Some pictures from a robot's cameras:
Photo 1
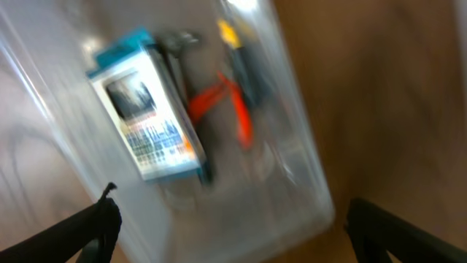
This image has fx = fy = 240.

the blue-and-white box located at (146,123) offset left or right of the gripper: Left by 88 millimeters.
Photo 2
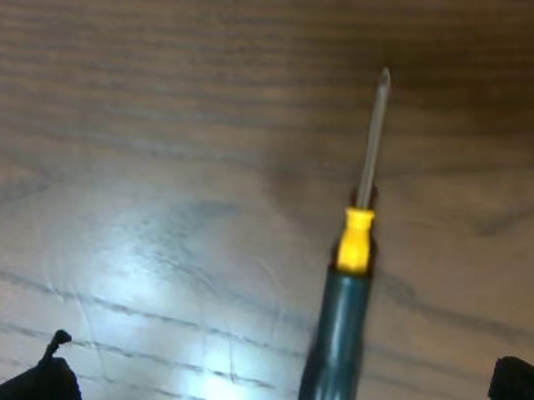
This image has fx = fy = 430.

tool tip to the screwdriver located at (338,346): 75 millimeters.
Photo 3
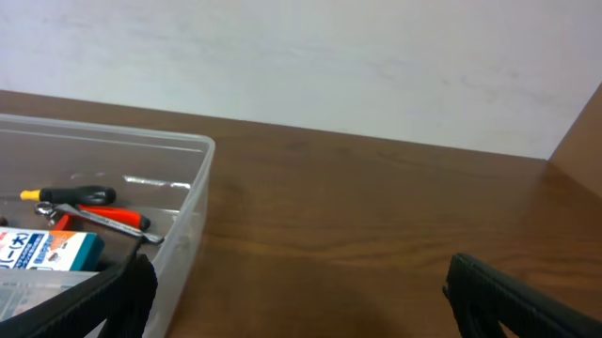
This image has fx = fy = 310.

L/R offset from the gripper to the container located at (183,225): Left by 83 millimeters.
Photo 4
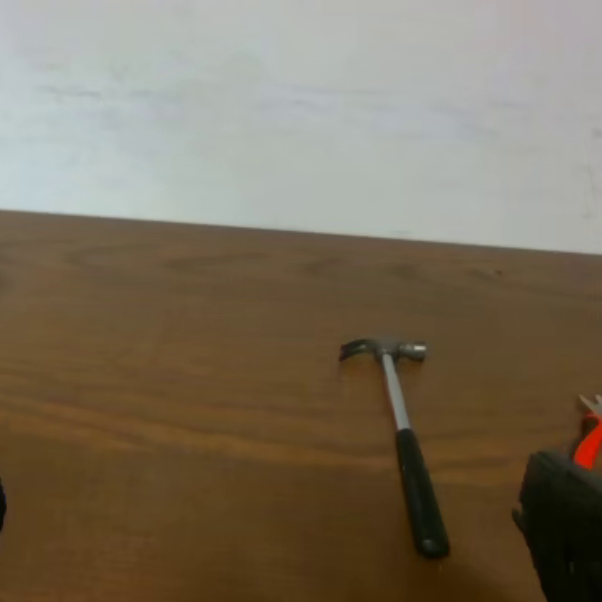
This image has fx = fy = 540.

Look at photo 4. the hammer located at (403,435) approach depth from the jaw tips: 200 millimeters.
